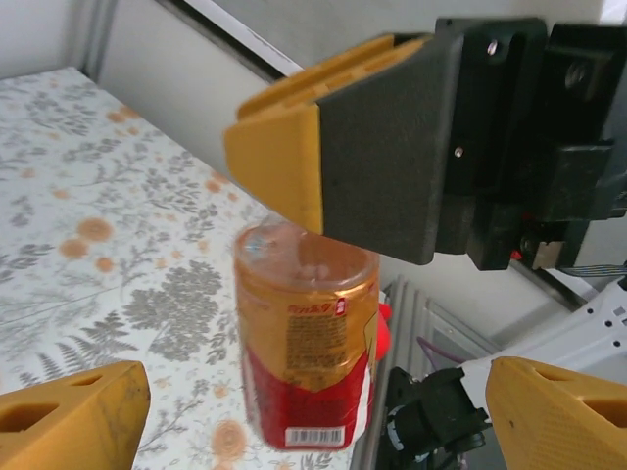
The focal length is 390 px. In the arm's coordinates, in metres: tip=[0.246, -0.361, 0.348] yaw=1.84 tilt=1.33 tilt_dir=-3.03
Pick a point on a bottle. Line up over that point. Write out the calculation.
Bottle: at (309, 343)
Spot straight below the gripper: below the image
Offset right in the image ≈ 0.015 m
Offset up in the image ≈ 0.031 m
Image right, in the arm's axes = (cos(yaw), sin(yaw)) = (cos(1.84), sin(1.84)) = (-0.266, 0.964)
Image up, in the arm's axes = (-sin(yaw), cos(yaw)) = (-0.964, -0.266)
Move = offset right * image right + offset up * image up = 0.015 * (-0.266, 0.964) + 0.031 * (-0.964, -0.266) = (-0.034, 0.006) m
New position = tip + move = (0.246, -0.361) + (-0.034, 0.006) = (0.212, -0.355) m
Length of the move = sqrt((-0.034)^2 + 0.006^2) = 0.035 m
Lined up before moving (within 0.02 m)? 0.035 >= 0.02, so no
